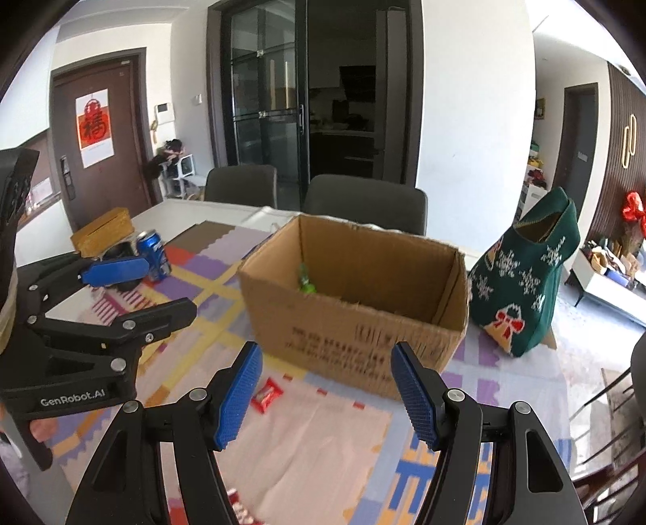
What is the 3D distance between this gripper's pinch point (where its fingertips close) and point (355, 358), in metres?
0.136

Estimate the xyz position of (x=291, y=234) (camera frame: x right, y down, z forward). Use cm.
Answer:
(-5.0, -6.3, 34.9)

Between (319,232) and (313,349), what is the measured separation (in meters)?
0.168

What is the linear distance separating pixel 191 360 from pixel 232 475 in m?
0.190

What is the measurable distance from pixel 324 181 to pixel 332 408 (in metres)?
0.643

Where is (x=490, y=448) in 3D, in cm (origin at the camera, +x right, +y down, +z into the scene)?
(20.8, 21.6, 20.7)

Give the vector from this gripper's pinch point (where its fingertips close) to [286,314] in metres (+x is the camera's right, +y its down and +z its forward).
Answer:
(-0.043, 0.001, 0.127)

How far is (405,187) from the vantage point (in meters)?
0.652

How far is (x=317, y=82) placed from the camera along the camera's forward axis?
281.2 cm

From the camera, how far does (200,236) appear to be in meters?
0.652

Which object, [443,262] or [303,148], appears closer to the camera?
[443,262]

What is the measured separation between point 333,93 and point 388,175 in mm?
2432

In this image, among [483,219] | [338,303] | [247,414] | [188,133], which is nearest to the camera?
[338,303]

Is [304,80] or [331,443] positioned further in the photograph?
[304,80]

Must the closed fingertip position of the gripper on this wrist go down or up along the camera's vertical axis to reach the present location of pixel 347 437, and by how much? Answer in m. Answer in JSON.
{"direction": "down", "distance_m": 0.149}

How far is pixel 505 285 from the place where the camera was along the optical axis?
0.290m

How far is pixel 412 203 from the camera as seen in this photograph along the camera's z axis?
0.647m

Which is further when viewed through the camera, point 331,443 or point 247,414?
point 247,414

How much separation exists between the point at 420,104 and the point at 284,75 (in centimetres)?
93.6

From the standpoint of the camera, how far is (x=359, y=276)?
0.373 m

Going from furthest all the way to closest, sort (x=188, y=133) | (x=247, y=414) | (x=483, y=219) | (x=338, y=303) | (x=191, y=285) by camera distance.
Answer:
1. (x=188, y=133)
2. (x=483, y=219)
3. (x=191, y=285)
4. (x=247, y=414)
5. (x=338, y=303)

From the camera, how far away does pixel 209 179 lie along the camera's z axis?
95.8 cm

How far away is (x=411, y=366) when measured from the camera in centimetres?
9.5

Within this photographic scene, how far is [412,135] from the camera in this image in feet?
3.589

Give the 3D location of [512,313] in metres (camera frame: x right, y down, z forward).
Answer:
(0.272, 0.052, 0.287)

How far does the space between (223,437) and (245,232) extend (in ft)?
2.139

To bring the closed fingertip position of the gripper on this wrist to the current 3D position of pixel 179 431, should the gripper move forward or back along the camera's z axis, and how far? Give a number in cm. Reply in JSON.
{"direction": "back", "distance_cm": 7.3}
